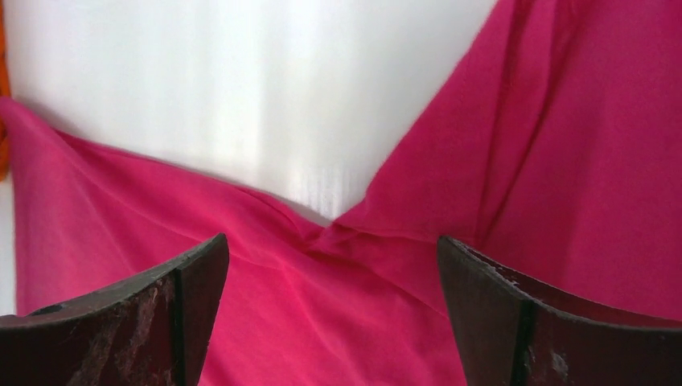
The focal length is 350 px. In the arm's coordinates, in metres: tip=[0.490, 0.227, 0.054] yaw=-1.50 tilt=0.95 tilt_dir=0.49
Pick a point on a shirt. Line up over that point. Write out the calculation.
Shirt: pixel (322, 241)
Spot straight below the gripper: (356, 236)
Gap right in the image ≈ -0.020 m
Gap up in the image ≈ -0.005 m
Image right, in the arm's axes = (cos(yaw), sin(yaw)) = (cos(-1.50), sin(-1.50)) = (0.071, -0.997)
Image up, in the arm's axes = (-sin(yaw), cos(yaw)) = (0.997, 0.071)
Move = gap right * image right + gap up * image up = -0.020 * (0.071, -0.997) + (-0.005) * (0.997, 0.071) = (-0.006, 0.020) m
New position = tip + move = (0.490, 0.227) + (-0.006, 0.020) = (0.484, 0.247) m
Length of the move = sqrt((-0.006)^2 + 0.020^2) = 0.021 m
Lined up before moving (within 0.02 m)? 0.021 >= 0.02, so no
